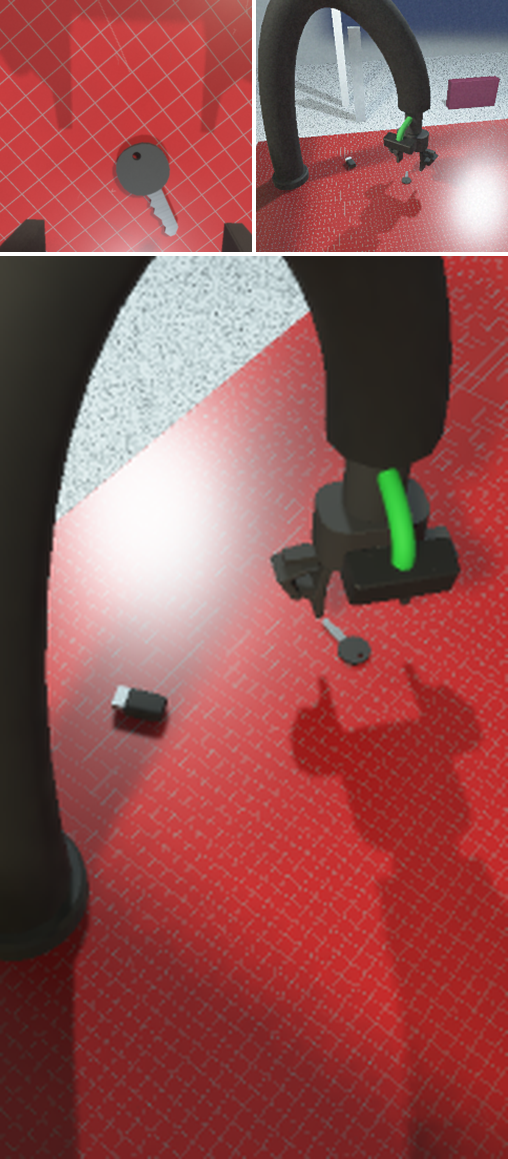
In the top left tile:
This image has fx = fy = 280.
Query: on the wrist cam picture how far up or down is the key from where the fingers aim
Result: Up 9 millimetres.
Query: Along the approach vector, what's the offset from the TCP to the key?
[A] 26 millimetres
[B] 39 millimetres
[C] 59 millimetres
Result: B
